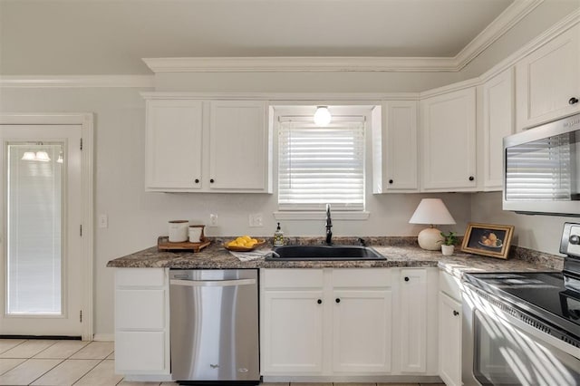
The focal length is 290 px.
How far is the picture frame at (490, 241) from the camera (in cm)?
204.7
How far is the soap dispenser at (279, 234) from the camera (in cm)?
247.3
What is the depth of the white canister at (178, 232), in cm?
229.9
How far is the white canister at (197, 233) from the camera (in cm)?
229.3
